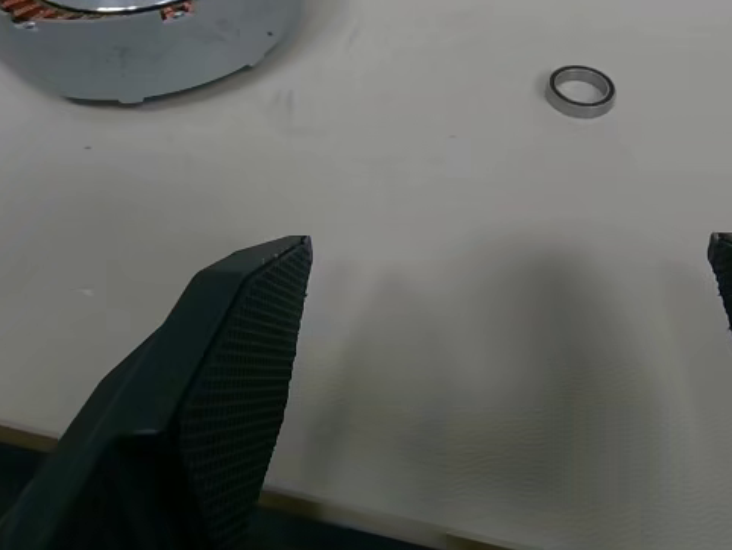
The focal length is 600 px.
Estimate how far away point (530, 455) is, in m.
0.114
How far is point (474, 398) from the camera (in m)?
0.120
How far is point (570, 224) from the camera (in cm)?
14.9
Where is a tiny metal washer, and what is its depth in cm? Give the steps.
Location: (573, 73)
Edge pixels: (547, 91), (615, 91)
Apparent size = 615 - 547 = 68 px
Real size ~ 2.1 cm
Distance = focal length * real size / apparent size = 600 * 2.1 / 68 = 18.5 cm
